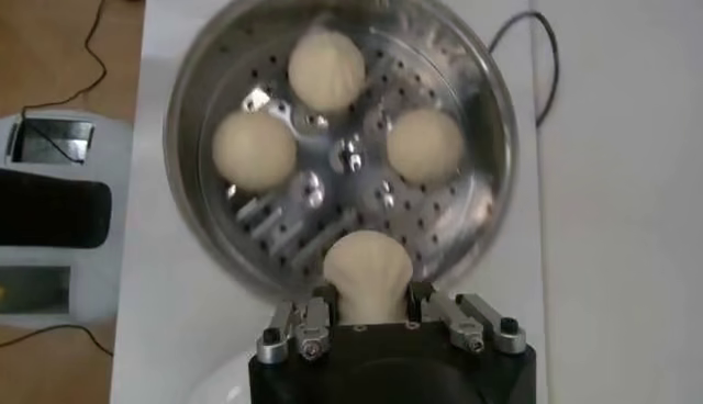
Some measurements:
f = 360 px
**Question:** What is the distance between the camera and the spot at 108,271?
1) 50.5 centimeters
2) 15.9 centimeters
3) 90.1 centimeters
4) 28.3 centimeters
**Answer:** 3

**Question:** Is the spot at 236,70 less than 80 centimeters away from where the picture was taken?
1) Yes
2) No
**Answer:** 1

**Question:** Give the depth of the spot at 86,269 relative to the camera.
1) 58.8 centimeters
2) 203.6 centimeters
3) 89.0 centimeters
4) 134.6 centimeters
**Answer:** 3

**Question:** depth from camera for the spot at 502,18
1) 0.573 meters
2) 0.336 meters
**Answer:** 1

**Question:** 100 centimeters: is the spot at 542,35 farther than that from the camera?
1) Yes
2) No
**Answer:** 2

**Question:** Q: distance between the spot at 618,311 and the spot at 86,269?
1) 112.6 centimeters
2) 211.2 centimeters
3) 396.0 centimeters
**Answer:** 1

